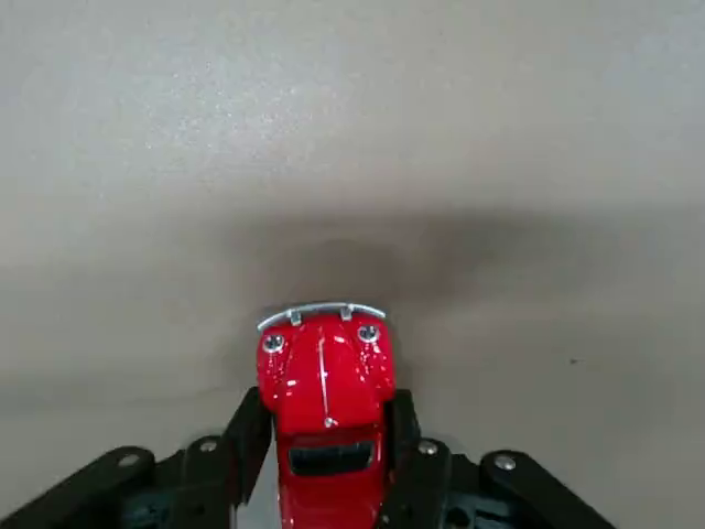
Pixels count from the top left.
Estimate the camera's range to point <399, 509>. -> 0.078 metres
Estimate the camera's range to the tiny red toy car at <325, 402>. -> 0.130 metres
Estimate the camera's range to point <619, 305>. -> 0.154 metres
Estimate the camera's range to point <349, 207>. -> 0.149 metres
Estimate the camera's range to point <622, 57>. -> 0.136 metres
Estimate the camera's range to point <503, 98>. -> 0.140 metres
